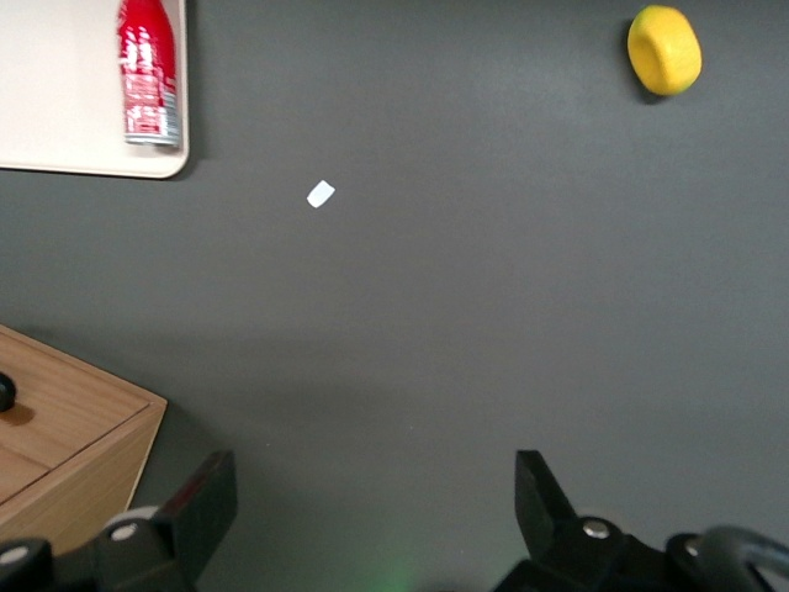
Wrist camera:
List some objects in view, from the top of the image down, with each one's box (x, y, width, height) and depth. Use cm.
1. red bottle: [117, 0, 63, 147], 45.9 cm
2. white tray: [0, 0, 189, 179], 51.6 cm
3. yellow lemon: [628, 5, 73, 90], 43.7 cm
4. small white eraser: [307, 180, 28, 28], 52.2 cm
5. wooden drawer box: [0, 326, 166, 227], 44.9 cm

